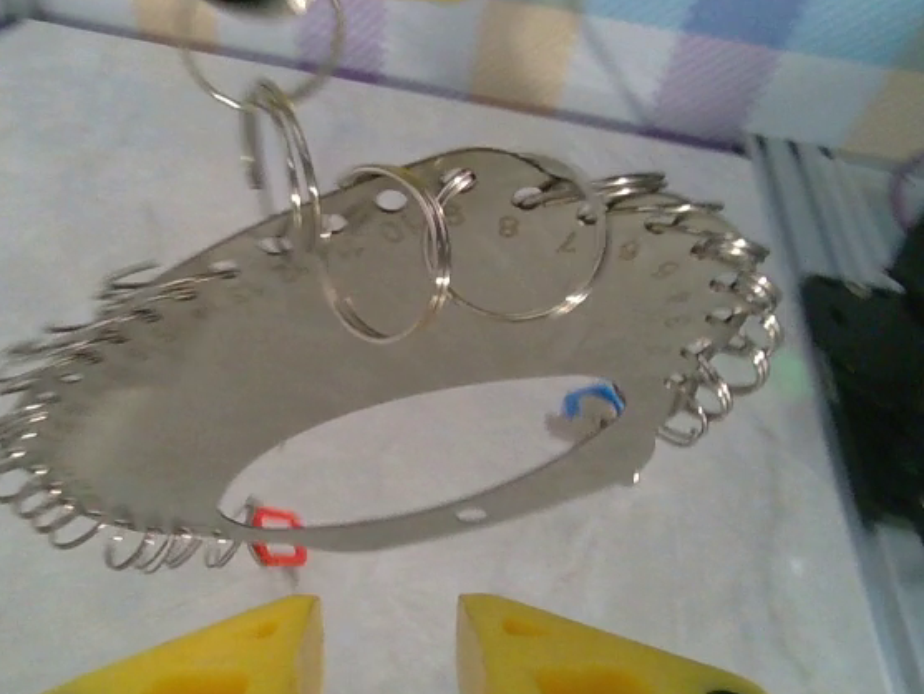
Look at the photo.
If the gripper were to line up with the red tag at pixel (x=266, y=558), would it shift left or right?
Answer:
Left.
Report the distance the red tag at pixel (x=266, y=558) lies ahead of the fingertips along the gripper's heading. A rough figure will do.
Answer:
167 millimetres.
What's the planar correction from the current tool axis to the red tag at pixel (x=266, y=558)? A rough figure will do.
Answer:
55 millimetres left, 133 millimetres down.
